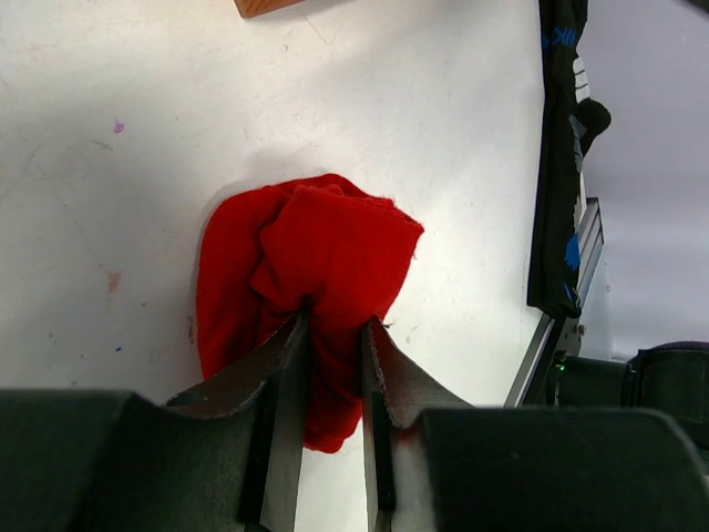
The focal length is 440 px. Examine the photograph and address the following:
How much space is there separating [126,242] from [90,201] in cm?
1.4

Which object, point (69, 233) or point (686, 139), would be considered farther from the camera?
point (686, 139)

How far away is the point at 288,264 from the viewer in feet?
0.41

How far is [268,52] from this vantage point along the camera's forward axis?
14.9 centimetres

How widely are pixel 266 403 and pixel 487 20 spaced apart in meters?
0.30

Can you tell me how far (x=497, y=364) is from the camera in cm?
31.7

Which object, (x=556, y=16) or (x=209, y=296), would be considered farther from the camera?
(x=556, y=16)

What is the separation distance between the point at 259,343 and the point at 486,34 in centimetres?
26.4

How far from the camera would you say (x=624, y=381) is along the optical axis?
356 mm

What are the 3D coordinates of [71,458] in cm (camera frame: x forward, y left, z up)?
(3.0, 2.0, -1.3)

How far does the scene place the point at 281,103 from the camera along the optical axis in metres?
0.15

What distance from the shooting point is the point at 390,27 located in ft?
0.66

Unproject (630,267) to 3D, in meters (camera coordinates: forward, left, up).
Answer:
(0.605, -0.392, 0.002)

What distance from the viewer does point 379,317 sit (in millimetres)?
131

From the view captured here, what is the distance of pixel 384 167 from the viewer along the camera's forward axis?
0.668ft

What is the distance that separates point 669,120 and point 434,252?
1.360 feet

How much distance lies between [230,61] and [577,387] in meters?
0.37

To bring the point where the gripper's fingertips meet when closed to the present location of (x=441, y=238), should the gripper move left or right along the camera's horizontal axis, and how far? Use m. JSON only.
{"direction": "right", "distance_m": 0.056}

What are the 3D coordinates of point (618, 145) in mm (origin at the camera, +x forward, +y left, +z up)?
(516, -320, 148)

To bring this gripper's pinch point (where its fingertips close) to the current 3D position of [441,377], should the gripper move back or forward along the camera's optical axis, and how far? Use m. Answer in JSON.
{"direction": "forward", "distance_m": 0.103}

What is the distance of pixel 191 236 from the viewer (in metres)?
0.13

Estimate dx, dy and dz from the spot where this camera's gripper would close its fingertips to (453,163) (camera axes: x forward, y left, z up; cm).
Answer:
(10.7, -6.6, 8.0)

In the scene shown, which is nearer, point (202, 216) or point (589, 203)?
point (202, 216)

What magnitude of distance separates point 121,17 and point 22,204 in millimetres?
55

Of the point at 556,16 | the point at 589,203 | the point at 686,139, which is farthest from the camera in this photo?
the point at 589,203

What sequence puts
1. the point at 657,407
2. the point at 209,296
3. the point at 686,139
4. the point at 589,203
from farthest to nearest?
the point at 589,203 → the point at 686,139 → the point at 657,407 → the point at 209,296

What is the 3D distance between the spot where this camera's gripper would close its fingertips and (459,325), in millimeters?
138
